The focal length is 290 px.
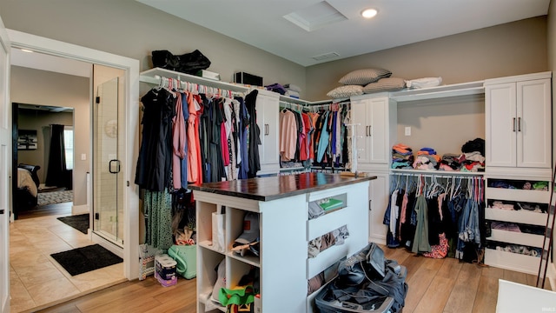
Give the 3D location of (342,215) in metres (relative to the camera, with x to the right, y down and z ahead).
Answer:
(0.51, 0.46, 2.29)

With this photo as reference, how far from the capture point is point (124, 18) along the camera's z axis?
2.78m

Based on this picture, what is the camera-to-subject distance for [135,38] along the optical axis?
2.87m

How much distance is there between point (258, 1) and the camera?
9.55 feet

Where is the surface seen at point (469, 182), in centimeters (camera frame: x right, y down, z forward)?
(227, 30, 345)

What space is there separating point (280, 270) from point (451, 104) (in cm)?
334

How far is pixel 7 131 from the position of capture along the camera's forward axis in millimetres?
2115

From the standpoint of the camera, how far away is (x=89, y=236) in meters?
4.11

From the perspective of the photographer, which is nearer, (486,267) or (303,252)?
(303,252)

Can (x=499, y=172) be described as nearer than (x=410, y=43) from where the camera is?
Yes

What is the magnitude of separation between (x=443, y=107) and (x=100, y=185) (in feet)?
15.7

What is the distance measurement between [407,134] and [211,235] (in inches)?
128

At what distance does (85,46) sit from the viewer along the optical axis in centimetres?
254

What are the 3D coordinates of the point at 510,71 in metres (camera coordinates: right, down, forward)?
(2.72, -0.99, 3.40)

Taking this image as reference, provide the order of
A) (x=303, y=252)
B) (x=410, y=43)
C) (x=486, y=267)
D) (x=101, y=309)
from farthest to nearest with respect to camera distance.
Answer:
1. (x=410, y=43)
2. (x=486, y=267)
3. (x=101, y=309)
4. (x=303, y=252)

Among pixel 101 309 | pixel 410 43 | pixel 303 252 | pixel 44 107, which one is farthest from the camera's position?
pixel 44 107

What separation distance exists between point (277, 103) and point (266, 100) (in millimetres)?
227

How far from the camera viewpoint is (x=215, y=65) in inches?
144

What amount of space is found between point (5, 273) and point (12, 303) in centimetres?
50

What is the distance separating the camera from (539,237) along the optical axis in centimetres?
296

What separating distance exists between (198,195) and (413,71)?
3513 millimetres

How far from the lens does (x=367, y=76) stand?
13.0 feet

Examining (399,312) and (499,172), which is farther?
(499,172)
